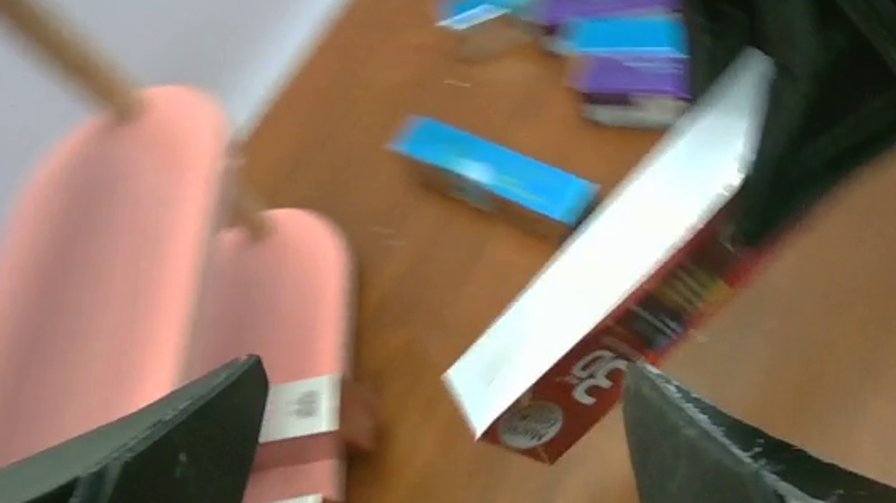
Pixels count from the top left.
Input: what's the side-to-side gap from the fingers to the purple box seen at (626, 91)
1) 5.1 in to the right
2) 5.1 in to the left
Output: 1
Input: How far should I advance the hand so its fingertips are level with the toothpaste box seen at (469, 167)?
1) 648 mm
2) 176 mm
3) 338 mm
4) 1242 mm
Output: 3
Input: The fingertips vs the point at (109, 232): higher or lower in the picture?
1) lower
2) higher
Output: 1
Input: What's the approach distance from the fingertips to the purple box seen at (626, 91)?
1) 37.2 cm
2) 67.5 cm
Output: 1
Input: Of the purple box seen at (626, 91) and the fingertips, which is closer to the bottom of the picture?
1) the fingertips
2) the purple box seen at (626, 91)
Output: 1
